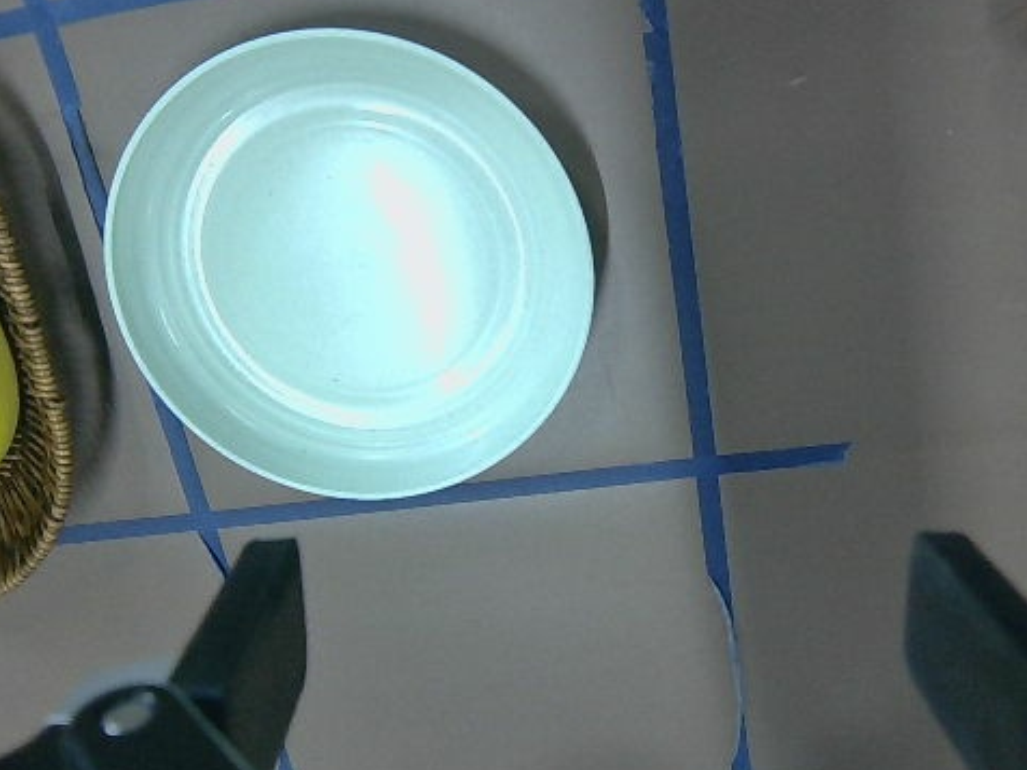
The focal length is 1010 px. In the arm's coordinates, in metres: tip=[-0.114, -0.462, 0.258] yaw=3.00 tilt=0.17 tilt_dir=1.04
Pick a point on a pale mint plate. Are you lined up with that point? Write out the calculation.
Pale mint plate: pixel (352, 272)
Spot straight below the gripper: (613, 181)
Error right in the picture: about -0.108 m
Error up in the picture: about -0.038 m
Picture right, in the arm's axes = (cos(yaw), sin(yaw)) = (cos(3.00), sin(3.00)) = (-0.990, 0.141)
Picture up, in the arm's axes = (-sin(yaw), cos(yaw)) = (-0.141, -0.990)
Move = error right * picture right + error up * picture up = -0.108 * (-0.990, 0.141) + (-0.038) * (-0.141, -0.990) = (0.112, 0.022) m
New position = tip + move = (-0.114, -0.462) + (0.112, 0.022) = (-0.002, -0.440) m
Distance to move = sqrt(0.112^2 + 0.022^2) = 0.114 m
Lined up (within 0.02 m)? 0.114 >= 0.02, so no
